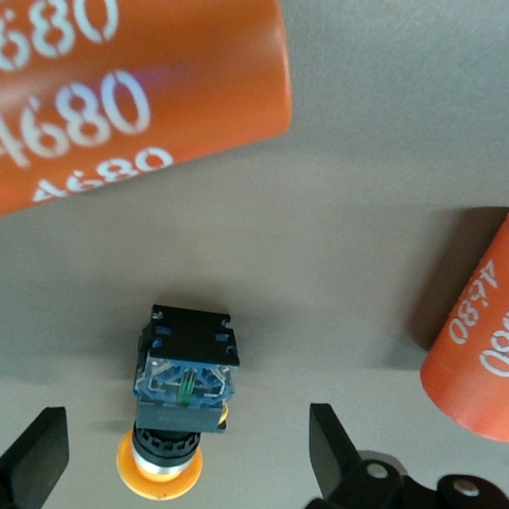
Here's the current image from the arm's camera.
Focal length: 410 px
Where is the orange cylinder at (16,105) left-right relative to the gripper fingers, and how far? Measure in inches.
left 1.1

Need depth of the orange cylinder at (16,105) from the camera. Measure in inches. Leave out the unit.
3.1

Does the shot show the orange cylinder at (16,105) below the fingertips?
no

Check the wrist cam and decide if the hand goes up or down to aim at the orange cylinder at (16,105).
up

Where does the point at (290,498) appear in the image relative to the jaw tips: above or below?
below

